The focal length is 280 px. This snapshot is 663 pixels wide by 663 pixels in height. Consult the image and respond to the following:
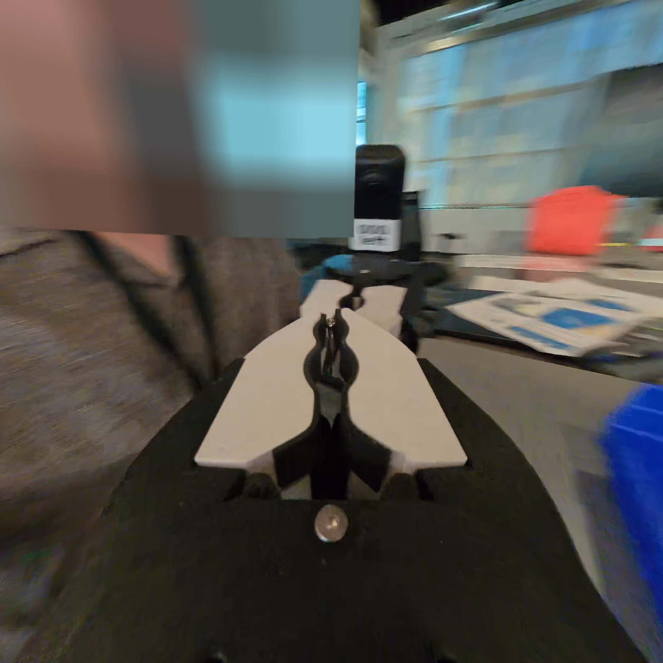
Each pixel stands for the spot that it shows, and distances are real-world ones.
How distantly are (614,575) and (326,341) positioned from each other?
11.81 inches

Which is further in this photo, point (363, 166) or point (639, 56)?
point (639, 56)

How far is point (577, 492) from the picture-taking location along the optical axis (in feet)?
0.904

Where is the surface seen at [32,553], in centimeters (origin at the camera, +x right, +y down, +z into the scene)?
(-20.3, 15.0, 18.8)

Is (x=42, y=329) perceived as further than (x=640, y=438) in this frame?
No

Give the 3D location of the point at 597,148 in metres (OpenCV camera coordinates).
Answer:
(2.384, -1.641, 2.496)

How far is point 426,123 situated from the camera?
4231 millimetres

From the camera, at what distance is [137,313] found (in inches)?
8.86

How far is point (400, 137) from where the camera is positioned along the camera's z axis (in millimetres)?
4449

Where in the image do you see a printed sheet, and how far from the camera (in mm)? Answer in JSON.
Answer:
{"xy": [545, 323], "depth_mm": 618}

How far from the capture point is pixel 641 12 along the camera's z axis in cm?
294.1

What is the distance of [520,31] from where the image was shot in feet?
11.189

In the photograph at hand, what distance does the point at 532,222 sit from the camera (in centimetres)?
147.3

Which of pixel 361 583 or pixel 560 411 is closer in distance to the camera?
pixel 361 583

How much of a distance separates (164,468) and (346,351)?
0.064 metres

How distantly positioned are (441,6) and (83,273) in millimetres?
5279

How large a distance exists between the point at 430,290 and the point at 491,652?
85.96 inches

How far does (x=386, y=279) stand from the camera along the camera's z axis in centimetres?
20.8
